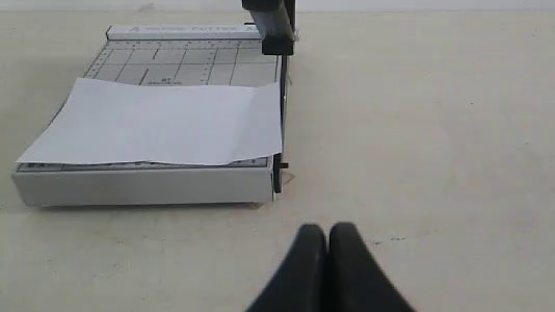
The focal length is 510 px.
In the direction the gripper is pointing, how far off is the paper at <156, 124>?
The along-axis distance from the fingertips to the paper at <156, 124> works out to 27.6 centimeters.
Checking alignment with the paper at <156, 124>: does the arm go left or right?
With the gripper as reference, the paper at <156, 124> sits to the left.
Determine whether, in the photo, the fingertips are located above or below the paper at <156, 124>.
The fingertips appear below the paper at <156, 124> in the photo.
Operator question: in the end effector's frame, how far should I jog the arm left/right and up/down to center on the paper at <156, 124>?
The sideways and vertical offset from the gripper's axis to the paper at <156, 124> is 13.1 centimeters left and 6.7 centimeters down.
